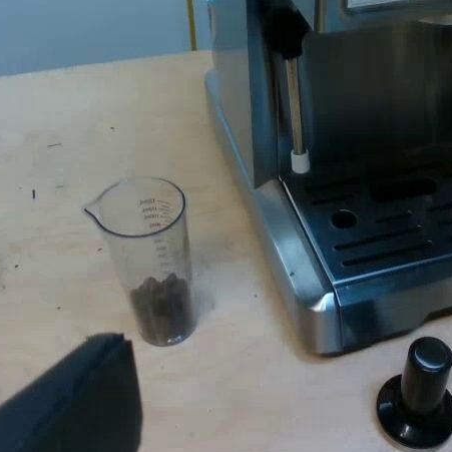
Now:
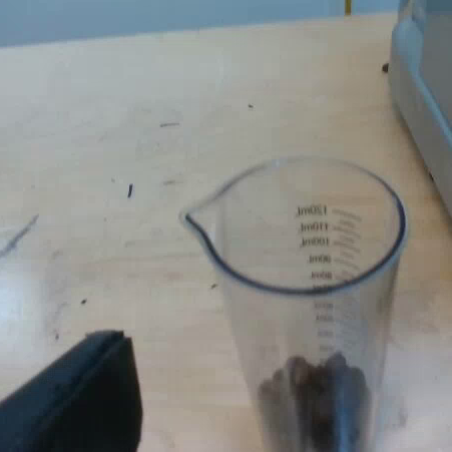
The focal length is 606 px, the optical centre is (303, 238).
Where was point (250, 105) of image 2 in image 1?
[111, 127]
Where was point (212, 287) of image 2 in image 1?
[98, 250]
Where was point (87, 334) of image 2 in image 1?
[22, 284]
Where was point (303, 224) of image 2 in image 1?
[144, 208]
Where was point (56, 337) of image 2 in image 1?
[3, 287]
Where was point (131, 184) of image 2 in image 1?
[34, 190]
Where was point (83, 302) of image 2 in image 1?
[16, 266]
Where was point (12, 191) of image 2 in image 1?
out of view
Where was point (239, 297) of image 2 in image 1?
[114, 241]
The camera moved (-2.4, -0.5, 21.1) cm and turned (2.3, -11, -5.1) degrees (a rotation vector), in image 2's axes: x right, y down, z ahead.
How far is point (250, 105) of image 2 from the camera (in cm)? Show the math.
Same point in image 1: (111, 127)
Lens distortion: small
Without the rotation = (111, 127) rotated by (-2.3, 11, 5.1) degrees = (243, 145)
Parallax in y = 145 - 105 = 40 px
Pixels from centre = 145 - 238 = -93 px
Depth = (focal length * move down - pixels from centre * move ahead) / parallax = (606 * (-0.5) - (-93) * 21.1) / 40 = (-303 - (-1962.3)) / 40 = 1659.3 / 40 = 41.5 cm
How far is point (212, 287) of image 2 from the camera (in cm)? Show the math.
Same point in image 1: (98, 250)
Lens distortion: small
Without the rotation = (98, 250) rotated by (-2.3, 11, 5.1) degrees = (220, 261)
Parallax in y = 261 - 287 = -26 px
Pixels from centre = 261 - 238 = 23 px
Depth = (focal length * move down - pixels from centre * move ahead) / parallax = (606 * (-0.5) - 23 * 21.1) / (-26) = (-303 - 485.3) / (-26) = -788.3 / (-26) = 30.3 cm
